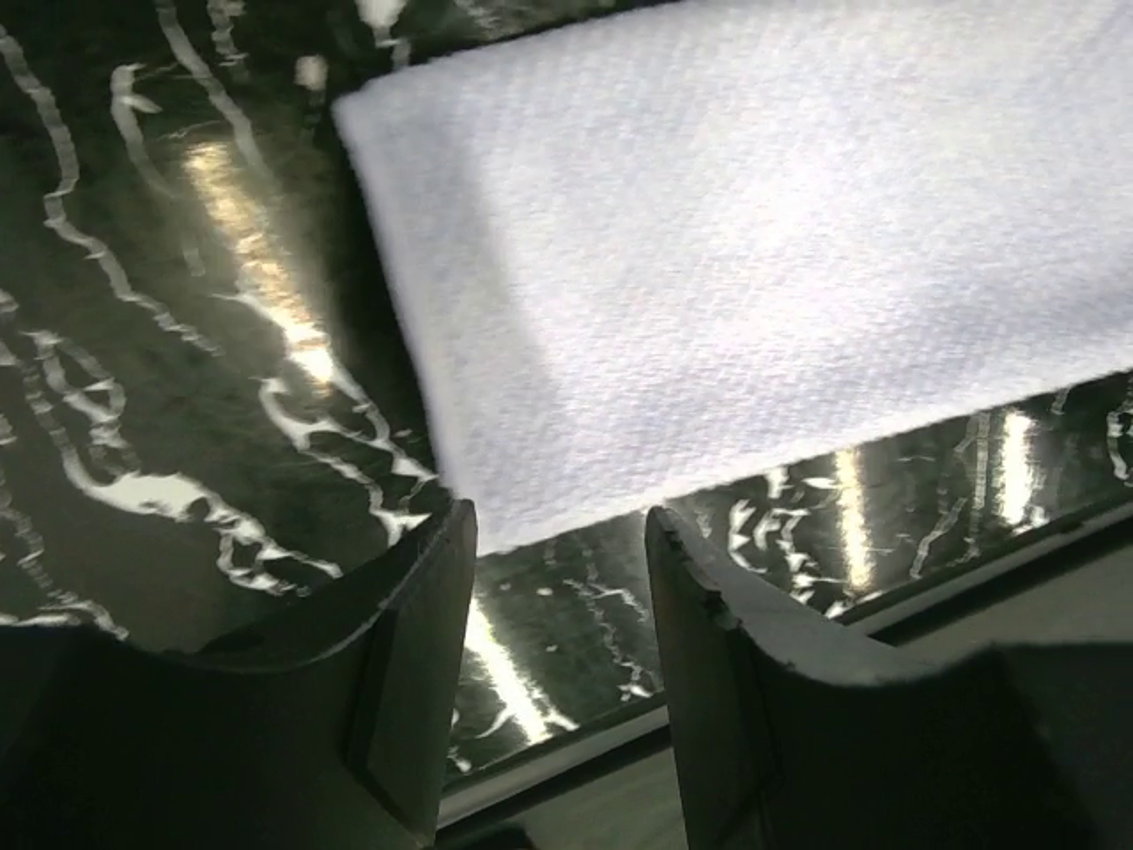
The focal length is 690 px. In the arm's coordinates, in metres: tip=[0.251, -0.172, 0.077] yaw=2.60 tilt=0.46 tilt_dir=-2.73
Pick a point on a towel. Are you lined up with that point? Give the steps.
Towel: pixel (705, 243)
Spot straight below the gripper: (515, 423)
Error right in the picture ≈ 0.053 m
Error up in the picture ≈ 0.045 m
Picture right, in the arm's axes = (cos(yaw), sin(yaw)) = (cos(2.60), sin(2.60)) = (-0.857, 0.516)
Picture up, in the arm's axes = (-sin(yaw), cos(yaw)) = (-0.516, -0.857)
Move = error right · picture right + error up · picture up = 0.053 · (-0.857, 0.516) + 0.045 · (-0.516, -0.857) = (-0.069, -0.011) m
Goal = tip + move = (0.251, -0.172) + (-0.069, -0.011) = (0.182, -0.183) m
Length of the move = √((-0.069)² + (-0.011)²) = 0.070 m
Lined up (within 0.02 m)? 0.070 ≥ 0.02, so no
